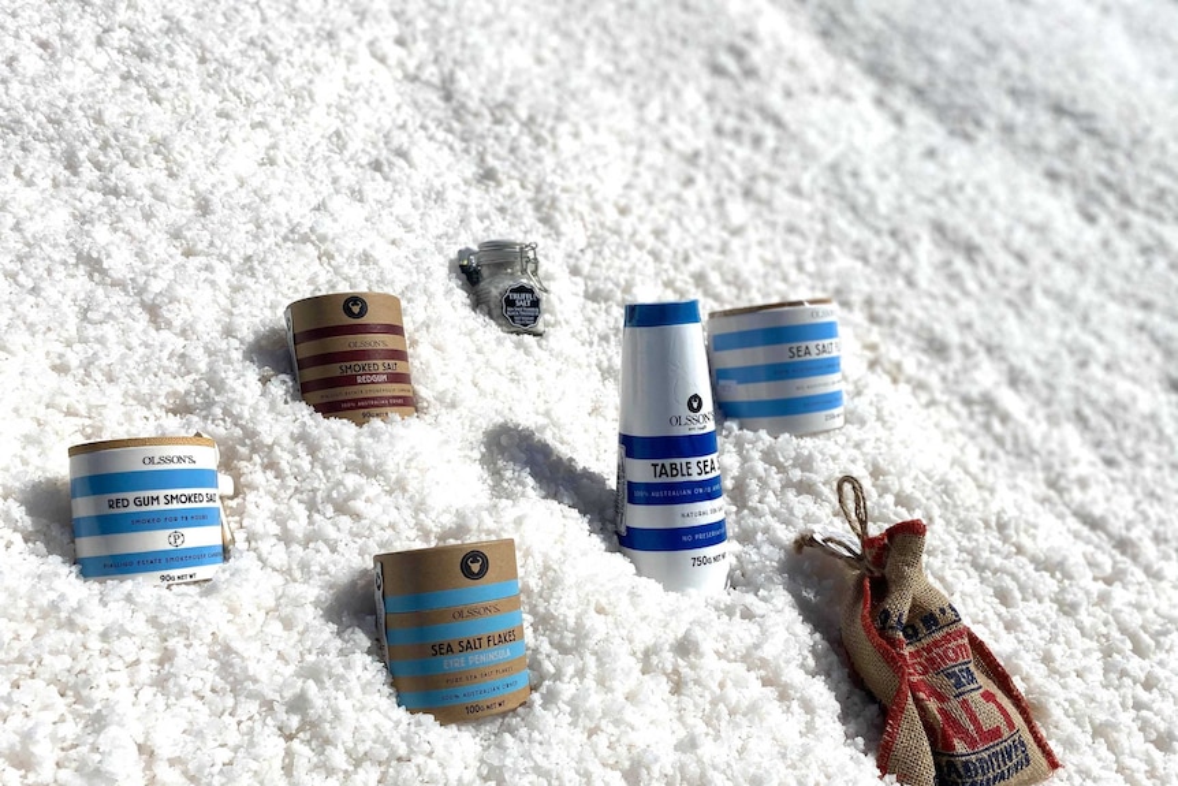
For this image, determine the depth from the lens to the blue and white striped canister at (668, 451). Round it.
0.91 m
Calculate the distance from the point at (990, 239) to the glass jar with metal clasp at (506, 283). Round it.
0.54 m
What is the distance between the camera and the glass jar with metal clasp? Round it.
1.03 m
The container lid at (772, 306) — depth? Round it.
1.03 m
